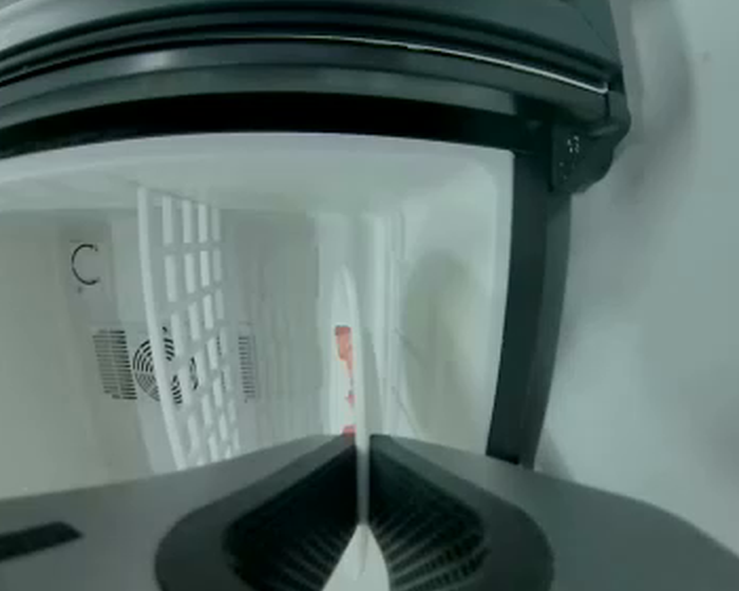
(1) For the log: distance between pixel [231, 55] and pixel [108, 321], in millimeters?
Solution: approximately 370mm
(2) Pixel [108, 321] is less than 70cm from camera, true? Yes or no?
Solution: yes
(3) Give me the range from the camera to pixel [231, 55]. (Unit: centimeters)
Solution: approximately 7.0cm
